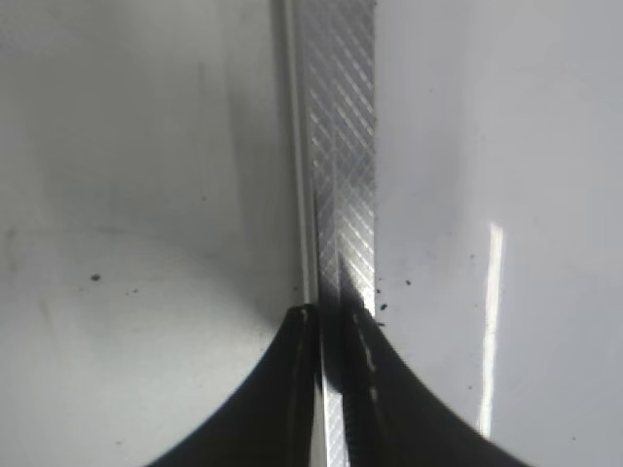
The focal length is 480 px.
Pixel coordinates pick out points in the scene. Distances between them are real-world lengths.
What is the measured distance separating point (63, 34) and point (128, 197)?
3.4 cm

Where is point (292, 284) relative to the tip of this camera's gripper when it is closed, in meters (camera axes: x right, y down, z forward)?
(-0.008, -0.018, 0.001)

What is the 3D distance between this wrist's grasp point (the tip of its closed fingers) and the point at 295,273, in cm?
2.2

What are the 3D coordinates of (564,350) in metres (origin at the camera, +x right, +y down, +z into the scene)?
(0.079, 0.041, 0.150)

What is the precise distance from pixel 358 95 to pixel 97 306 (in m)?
0.076

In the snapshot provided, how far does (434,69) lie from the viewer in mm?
110

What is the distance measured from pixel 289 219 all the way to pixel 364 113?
0.031 metres

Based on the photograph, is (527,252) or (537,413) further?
(537,413)

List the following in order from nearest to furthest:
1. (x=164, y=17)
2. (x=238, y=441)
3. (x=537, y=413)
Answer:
(x=238, y=441), (x=164, y=17), (x=537, y=413)

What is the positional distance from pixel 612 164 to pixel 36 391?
15.8 cm

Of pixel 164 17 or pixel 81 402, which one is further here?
pixel 81 402

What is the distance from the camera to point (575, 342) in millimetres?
150

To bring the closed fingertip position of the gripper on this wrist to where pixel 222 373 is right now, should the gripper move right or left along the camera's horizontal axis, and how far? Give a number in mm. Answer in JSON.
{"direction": "left", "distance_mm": 26}

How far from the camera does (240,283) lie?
0.387 ft

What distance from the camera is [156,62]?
98 millimetres

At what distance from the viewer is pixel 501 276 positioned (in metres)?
0.134

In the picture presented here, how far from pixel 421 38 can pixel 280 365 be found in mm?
76

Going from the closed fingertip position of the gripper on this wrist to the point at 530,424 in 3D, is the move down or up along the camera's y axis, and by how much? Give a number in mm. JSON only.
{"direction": "down", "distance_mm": 32}

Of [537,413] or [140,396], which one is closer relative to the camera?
[140,396]

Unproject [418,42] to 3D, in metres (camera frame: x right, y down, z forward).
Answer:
(0.024, -0.039, 0.108)

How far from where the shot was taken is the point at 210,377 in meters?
0.125

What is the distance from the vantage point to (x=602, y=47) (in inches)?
4.70

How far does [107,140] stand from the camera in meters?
0.100

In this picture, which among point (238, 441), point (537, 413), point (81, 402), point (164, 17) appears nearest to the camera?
point (238, 441)

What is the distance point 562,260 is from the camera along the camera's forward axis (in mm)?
138

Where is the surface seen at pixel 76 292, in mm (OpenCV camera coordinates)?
(-53, 17, 109)

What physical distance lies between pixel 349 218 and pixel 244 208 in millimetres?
25
